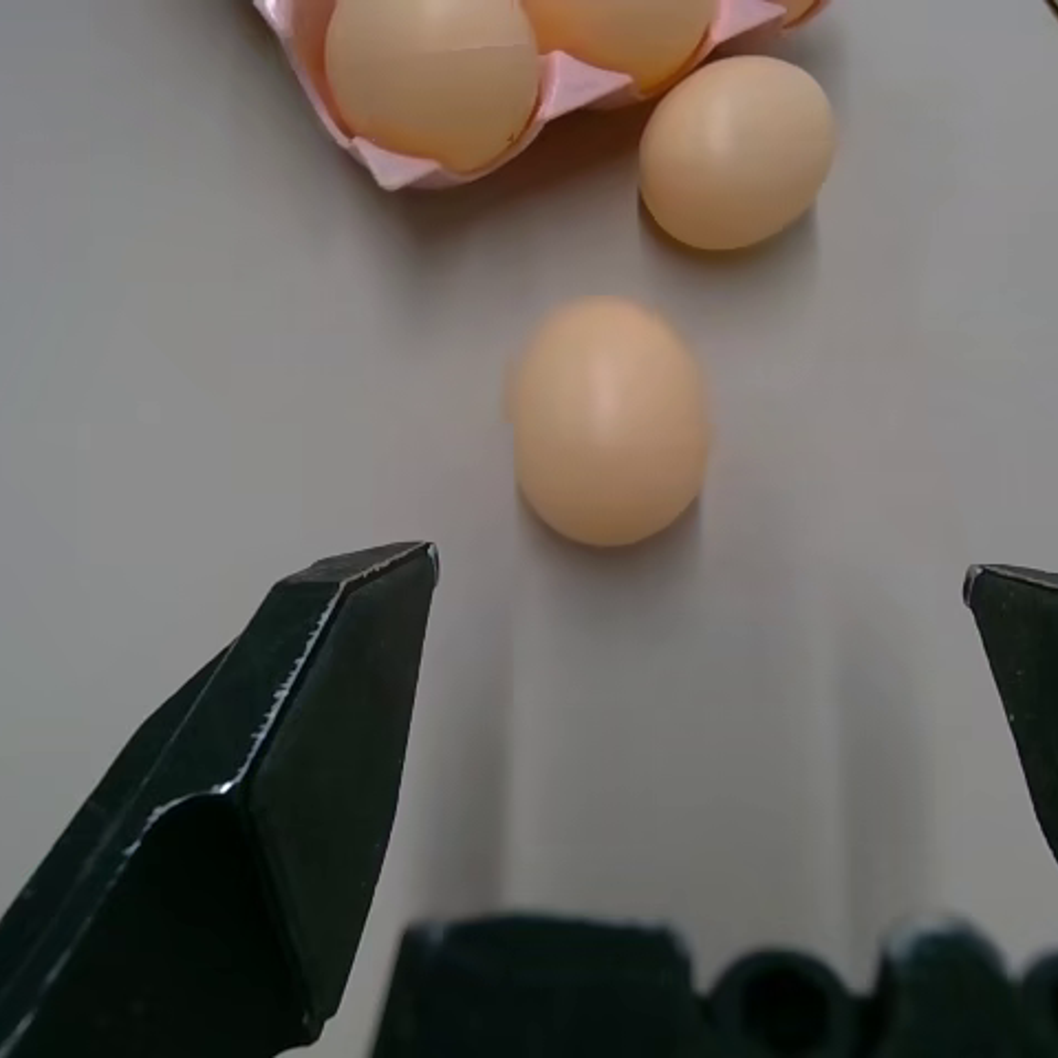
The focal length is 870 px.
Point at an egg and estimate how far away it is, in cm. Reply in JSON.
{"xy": [607, 422], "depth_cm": 15.2}
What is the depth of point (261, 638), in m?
0.07
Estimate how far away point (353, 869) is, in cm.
7.3
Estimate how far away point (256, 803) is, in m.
0.06
